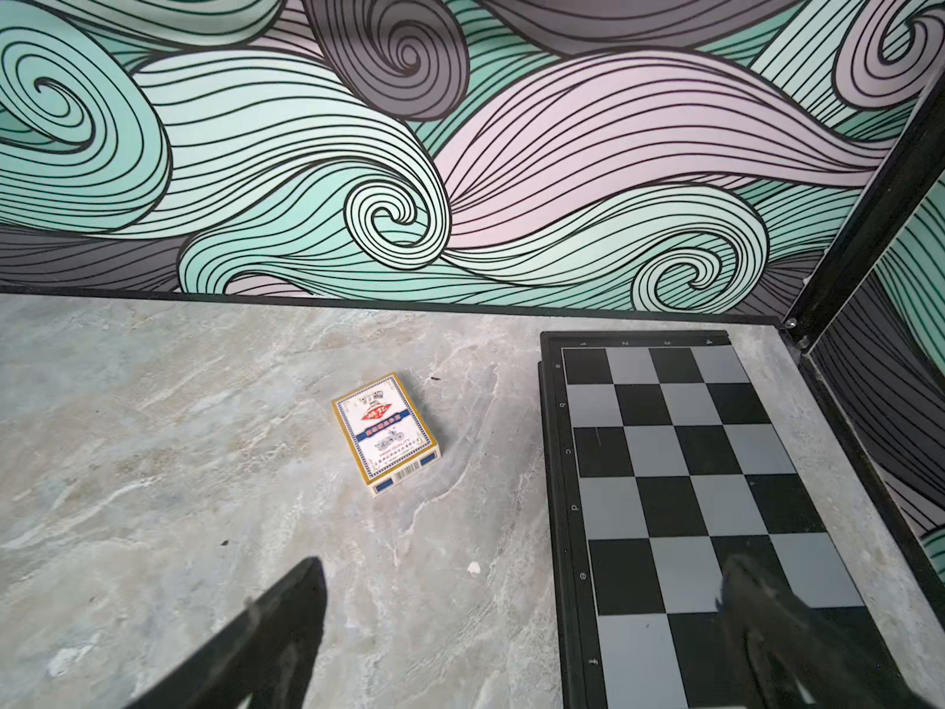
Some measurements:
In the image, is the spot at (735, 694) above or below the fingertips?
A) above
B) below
B)
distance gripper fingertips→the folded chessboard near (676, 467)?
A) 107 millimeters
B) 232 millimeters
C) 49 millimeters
B)
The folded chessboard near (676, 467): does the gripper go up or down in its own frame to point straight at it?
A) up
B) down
B)
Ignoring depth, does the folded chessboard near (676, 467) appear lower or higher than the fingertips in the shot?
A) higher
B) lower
A)
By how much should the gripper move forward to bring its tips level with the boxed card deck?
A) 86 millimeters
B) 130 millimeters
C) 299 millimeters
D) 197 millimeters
D)
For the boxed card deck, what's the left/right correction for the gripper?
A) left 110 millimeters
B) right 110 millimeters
A)
